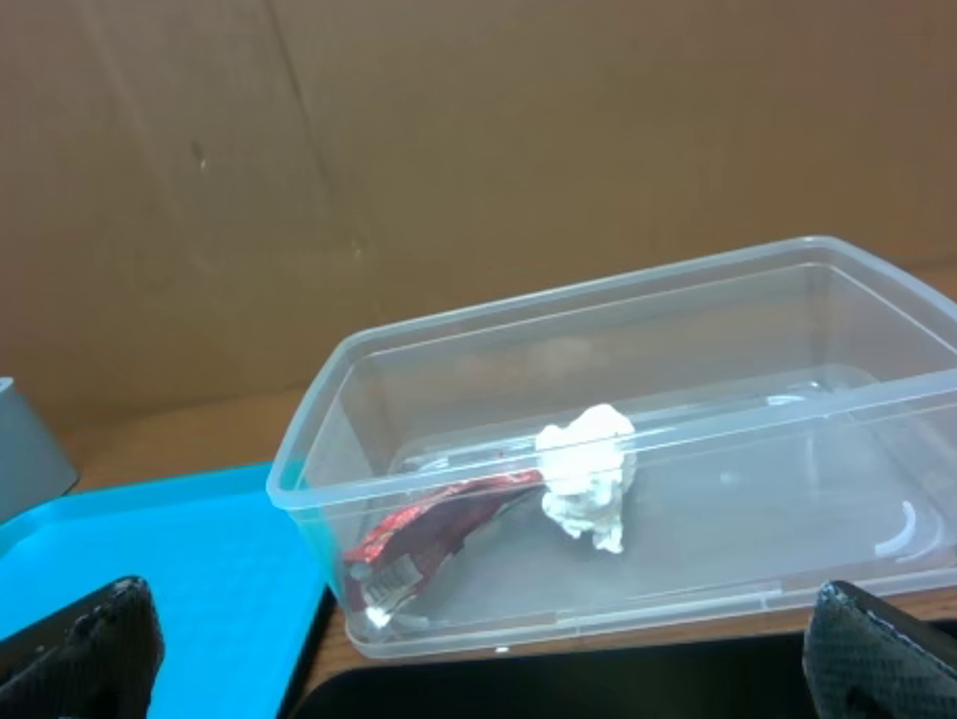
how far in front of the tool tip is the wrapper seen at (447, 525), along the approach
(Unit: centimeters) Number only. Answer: 16.9
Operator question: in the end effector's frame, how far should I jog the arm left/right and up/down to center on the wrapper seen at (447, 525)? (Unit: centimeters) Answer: 1.5 left / 11.4 down
